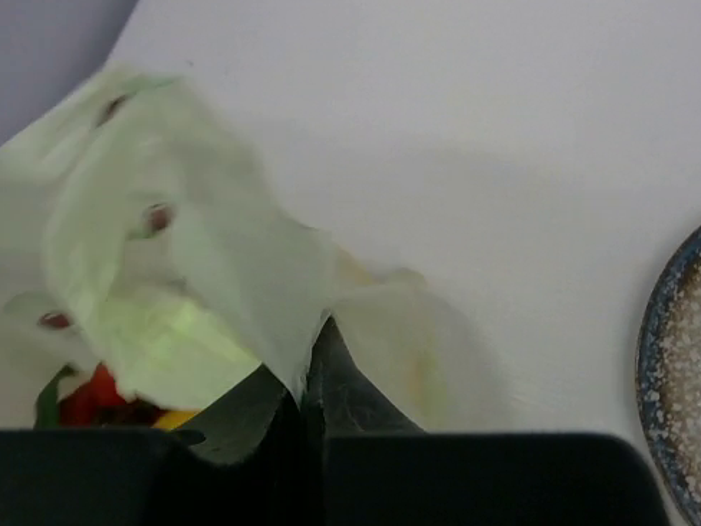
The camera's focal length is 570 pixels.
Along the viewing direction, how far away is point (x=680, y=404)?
330mm.

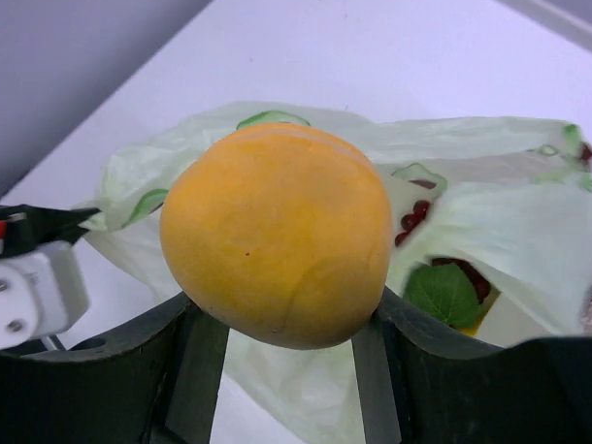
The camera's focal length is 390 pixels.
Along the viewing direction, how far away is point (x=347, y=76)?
486mm.

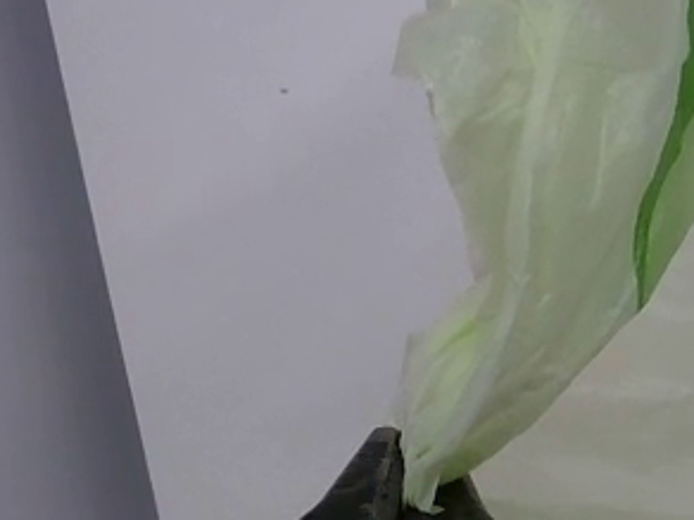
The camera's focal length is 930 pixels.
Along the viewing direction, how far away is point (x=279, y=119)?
445mm.

